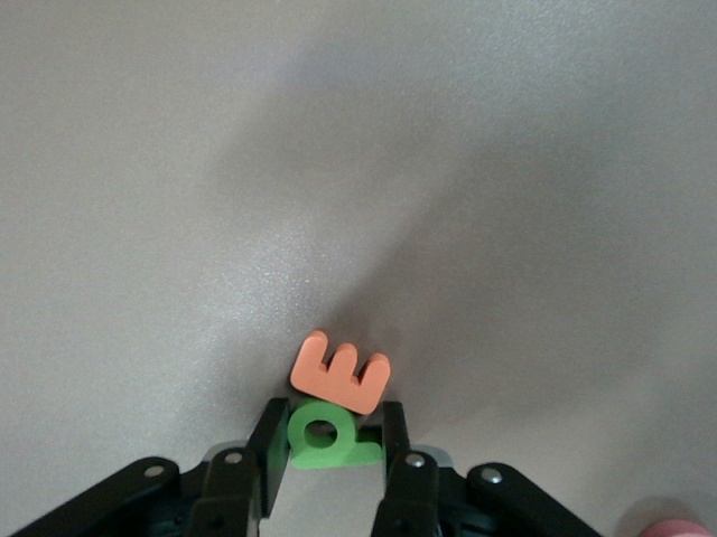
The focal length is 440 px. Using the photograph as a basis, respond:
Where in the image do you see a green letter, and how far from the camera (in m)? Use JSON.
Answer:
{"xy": [326, 434], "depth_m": 0.158}

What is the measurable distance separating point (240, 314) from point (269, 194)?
0.044 metres

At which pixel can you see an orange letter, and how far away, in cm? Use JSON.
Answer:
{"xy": [340, 373], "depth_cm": 14.9}

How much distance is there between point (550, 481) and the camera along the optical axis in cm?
15.9

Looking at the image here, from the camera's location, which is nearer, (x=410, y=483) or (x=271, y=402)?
(x=410, y=483)

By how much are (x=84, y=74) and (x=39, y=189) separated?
0.141 feet

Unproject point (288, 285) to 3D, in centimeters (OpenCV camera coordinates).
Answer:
(-2.6, 0.4, 15.4)

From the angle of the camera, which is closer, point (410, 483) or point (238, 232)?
point (410, 483)

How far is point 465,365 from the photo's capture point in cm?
15.6

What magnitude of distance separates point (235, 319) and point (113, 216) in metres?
0.056

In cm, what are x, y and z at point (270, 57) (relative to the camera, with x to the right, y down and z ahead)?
(-3.1, -7.3, 14.6)

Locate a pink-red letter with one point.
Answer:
(678, 528)

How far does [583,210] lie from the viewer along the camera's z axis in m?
0.149

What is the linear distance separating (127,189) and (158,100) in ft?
0.108

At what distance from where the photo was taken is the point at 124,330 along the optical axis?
0.157 m

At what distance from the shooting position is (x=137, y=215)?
0.152m

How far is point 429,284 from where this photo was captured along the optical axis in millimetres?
153

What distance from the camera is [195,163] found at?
0.150m

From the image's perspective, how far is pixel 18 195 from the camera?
15.2cm

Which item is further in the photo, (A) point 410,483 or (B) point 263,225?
(B) point 263,225
